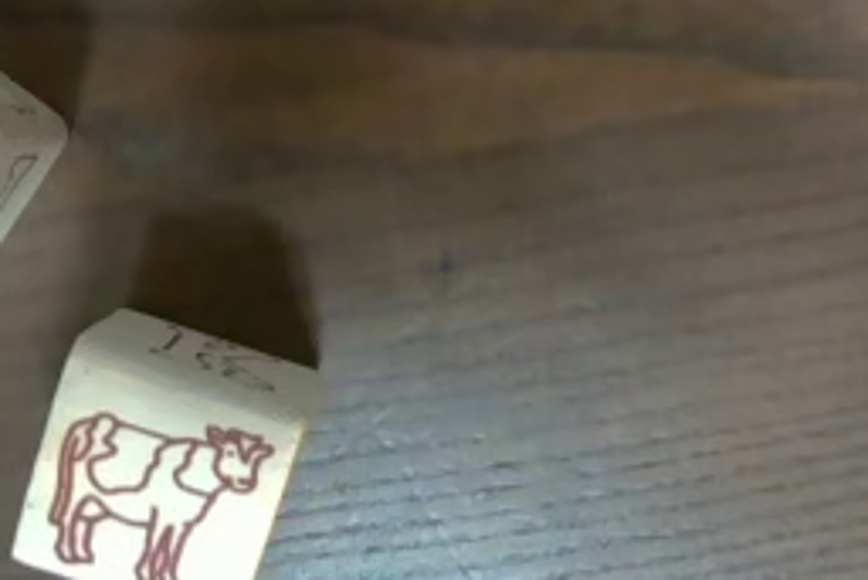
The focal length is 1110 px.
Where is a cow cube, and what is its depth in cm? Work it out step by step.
Pixel: (181, 412)
Edges: (49, 428), (281, 505)
Size in pixels = √((281 - 49)² + (505 - 428)²) = 244 px
Physical size ≈ 3.0 cm
Distance = focal length · physical size / size in pixels = 1110 · 3.0 / 244 = 13.6 cm
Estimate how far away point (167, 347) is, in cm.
14.4
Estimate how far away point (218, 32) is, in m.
0.15
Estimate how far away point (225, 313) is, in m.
0.16
